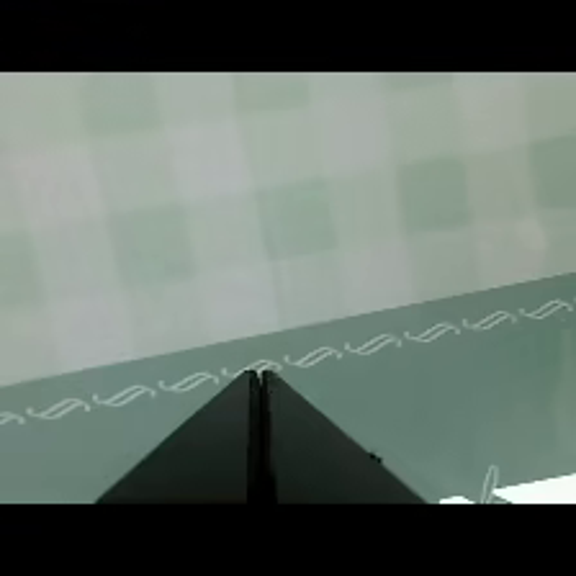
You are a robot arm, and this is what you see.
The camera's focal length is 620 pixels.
I'd like the distance from the camera to the spot at (533, 258). Report lengths in centimetres. 35.0
camera to the spot at (37, 268) distance pls
Report lengths in centimetres. 31.4
depth of the spot at (546, 441)
Report lengths in centimetres. 36.6
depth of the spot at (567, 255)
Report lengths in centimetres. 35.3
